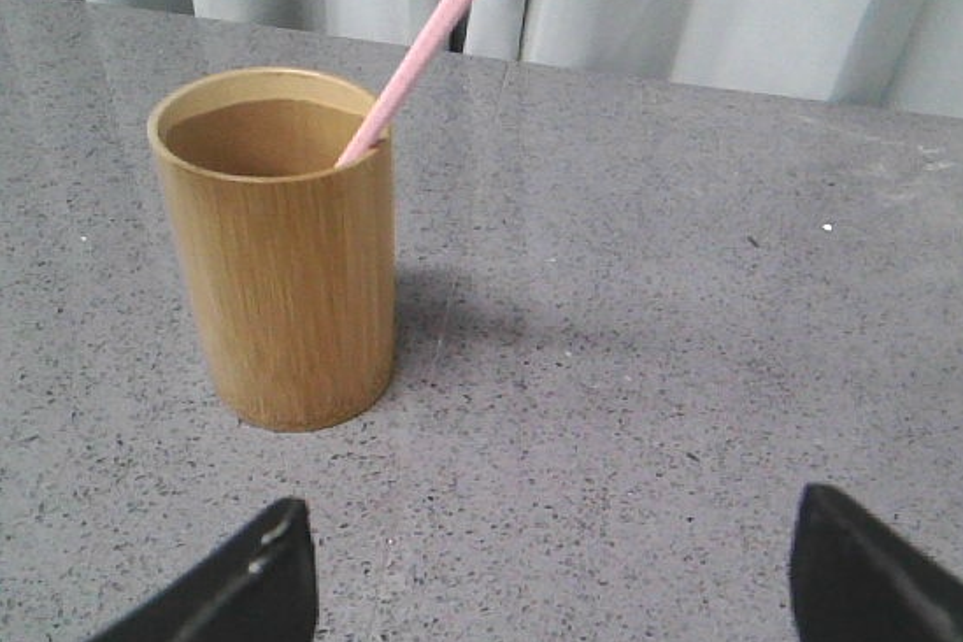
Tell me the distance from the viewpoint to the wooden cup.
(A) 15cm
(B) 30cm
B
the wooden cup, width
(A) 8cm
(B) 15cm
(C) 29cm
A
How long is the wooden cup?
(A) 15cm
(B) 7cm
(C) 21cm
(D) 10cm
A
